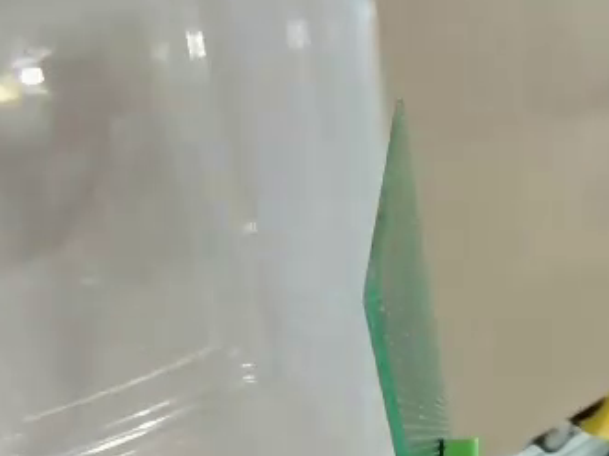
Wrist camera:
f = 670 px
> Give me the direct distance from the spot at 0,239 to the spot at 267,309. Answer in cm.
approximately 14.7cm
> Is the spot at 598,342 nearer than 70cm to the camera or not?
yes
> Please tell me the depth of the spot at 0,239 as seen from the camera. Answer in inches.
approximately 11.2in
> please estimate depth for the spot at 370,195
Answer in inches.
approximately 9.8in
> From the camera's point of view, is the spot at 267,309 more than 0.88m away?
no
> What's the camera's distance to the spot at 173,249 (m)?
approximately 0.328m
